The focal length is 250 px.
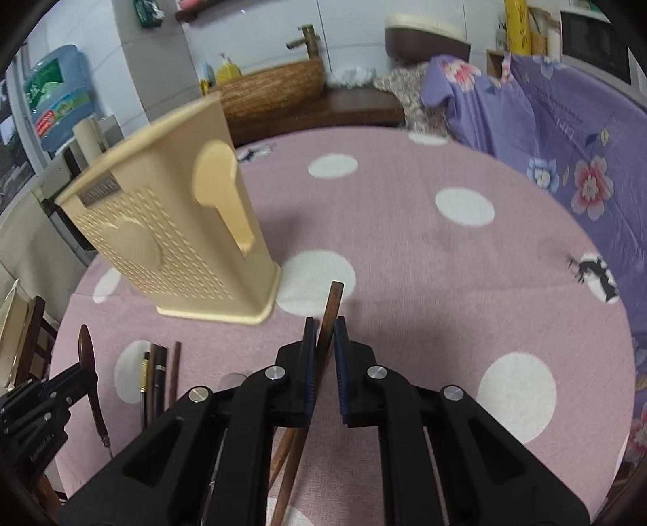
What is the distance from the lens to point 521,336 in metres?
0.14

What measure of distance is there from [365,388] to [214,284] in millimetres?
122

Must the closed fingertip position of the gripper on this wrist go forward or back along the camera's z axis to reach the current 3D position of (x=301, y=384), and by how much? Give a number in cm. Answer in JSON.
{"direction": "back", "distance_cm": 5.8}

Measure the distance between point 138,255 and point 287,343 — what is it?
0.12m

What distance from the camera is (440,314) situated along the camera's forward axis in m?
0.17

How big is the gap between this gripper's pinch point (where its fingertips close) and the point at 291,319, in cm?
6.4

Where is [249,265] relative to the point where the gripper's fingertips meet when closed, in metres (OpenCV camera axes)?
(-0.052, -0.034, 0.035)

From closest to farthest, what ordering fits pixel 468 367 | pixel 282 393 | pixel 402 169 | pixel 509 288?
pixel 282 393, pixel 468 367, pixel 509 288, pixel 402 169

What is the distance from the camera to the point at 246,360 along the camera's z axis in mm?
169

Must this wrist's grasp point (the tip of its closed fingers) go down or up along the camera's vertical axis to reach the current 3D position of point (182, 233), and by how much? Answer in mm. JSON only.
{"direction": "up", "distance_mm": 51}

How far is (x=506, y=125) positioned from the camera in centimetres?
43.7

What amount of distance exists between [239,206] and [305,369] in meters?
0.11

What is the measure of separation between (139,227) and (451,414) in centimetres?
16.5

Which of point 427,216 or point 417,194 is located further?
point 417,194

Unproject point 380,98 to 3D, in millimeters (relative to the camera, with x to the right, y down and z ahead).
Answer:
(165, -476, 600)

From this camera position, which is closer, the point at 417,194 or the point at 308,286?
the point at 308,286

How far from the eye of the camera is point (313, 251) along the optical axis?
0.23 m

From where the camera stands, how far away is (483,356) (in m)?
0.14

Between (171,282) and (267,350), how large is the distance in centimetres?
8.9

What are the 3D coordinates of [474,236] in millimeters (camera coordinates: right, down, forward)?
(144, -25, 208)

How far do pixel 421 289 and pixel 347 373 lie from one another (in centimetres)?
12.7

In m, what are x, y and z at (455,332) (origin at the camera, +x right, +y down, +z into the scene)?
(0.093, 0.050, 0.154)

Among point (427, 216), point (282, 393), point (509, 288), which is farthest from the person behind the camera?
point (427, 216)

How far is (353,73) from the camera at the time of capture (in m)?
0.74

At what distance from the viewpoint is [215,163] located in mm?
120

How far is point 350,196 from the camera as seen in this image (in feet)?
0.91

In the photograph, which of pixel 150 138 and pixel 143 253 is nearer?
pixel 150 138
